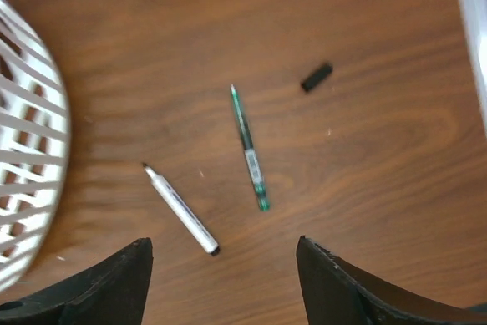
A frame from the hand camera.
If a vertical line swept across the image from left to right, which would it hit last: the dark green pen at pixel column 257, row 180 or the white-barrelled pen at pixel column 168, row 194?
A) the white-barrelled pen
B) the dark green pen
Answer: B
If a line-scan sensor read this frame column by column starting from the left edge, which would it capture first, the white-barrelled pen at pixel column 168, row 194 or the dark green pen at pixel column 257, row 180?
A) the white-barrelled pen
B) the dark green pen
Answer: A
